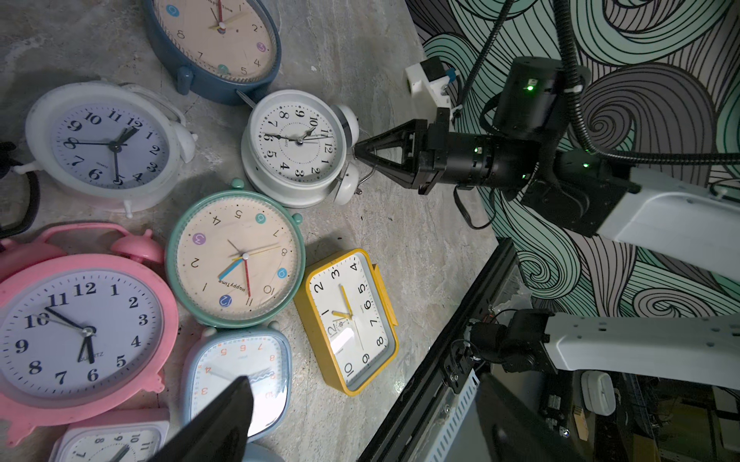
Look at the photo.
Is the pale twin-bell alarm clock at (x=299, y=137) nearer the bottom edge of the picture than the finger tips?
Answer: no
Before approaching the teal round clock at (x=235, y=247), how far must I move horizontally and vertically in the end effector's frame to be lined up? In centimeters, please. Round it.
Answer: 13 cm to the left and 4 cm down
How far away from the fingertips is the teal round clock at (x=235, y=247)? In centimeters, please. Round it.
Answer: about 21 cm
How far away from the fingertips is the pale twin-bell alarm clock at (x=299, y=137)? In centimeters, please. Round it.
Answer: about 27 cm
